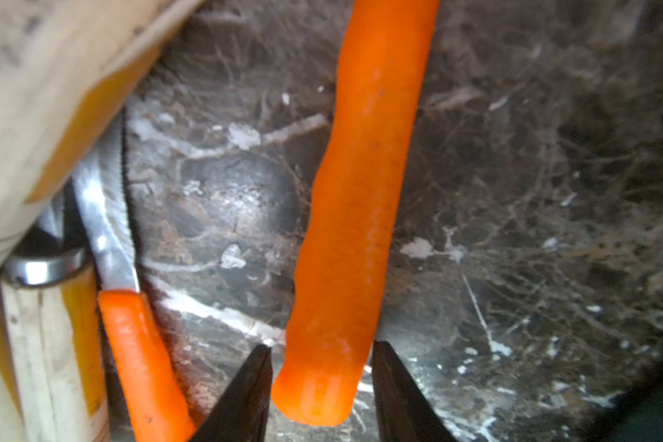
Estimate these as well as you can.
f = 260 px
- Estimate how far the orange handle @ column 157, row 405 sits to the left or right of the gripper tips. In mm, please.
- Just about 69 mm left.
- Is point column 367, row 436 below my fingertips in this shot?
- Yes.
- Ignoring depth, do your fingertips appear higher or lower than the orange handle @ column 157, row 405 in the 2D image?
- The fingertips are higher in the 2D image.
